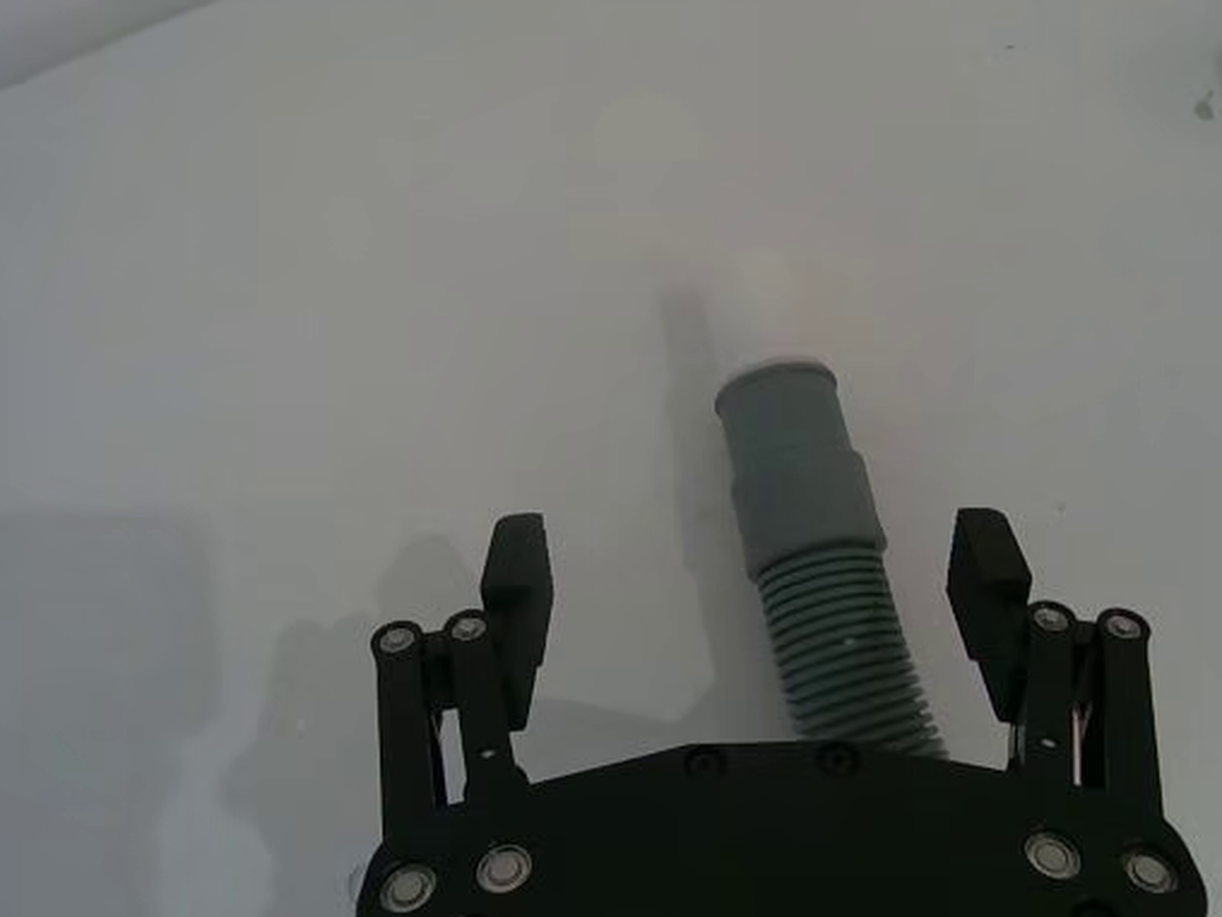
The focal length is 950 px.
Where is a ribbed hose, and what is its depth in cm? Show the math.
Location: (840, 648)
Endpoints: (785, 683), (902, 644)
Apparent size = √((902 - 785)² + (683 - 644)²) = 123 px
True size ≈ 2.2 cm
Depth = focal length · true size / apparent size = 950 · 2.2 / 123 = 17.0 cm
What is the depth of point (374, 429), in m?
0.222
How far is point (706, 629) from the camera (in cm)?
19.9
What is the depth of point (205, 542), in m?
0.209
